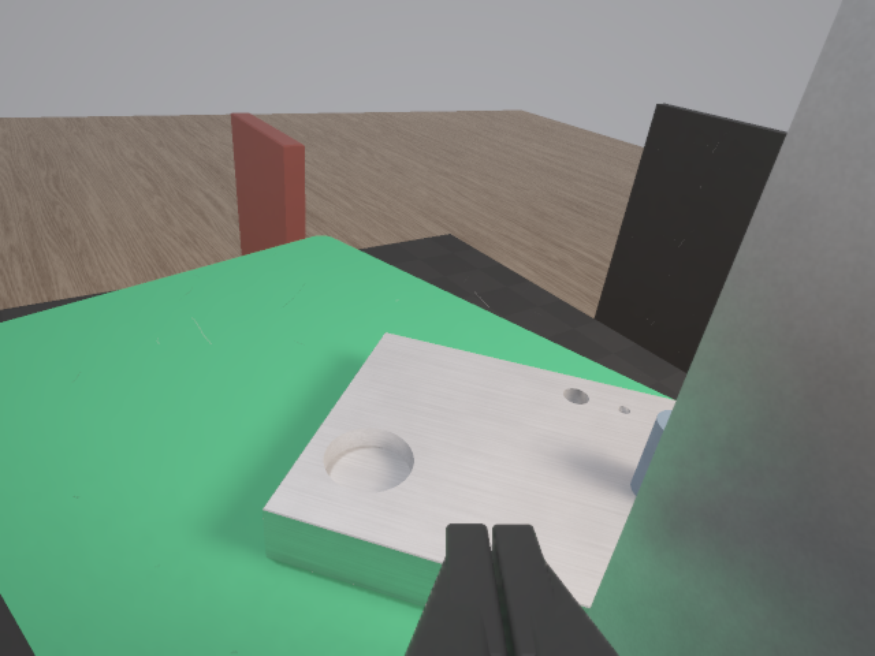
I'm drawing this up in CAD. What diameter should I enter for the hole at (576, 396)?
Around 0.6 inches.
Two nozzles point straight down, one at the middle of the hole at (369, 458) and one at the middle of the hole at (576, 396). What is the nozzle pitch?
Around 4.9 inches.
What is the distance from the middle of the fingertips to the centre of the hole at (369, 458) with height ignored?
Around 4.3 inches.
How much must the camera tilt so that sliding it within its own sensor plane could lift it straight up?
Around 31°.
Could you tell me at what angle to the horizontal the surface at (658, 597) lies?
Around 90°.
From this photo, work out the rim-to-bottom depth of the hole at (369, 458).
Around 0.5 inches.
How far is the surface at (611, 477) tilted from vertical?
Around 90°.
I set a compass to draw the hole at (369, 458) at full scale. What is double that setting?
Around 1.6 inches.
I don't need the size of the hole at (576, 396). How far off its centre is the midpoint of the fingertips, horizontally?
Around 7.1 inches.
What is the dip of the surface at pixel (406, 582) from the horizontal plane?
Around 90°.
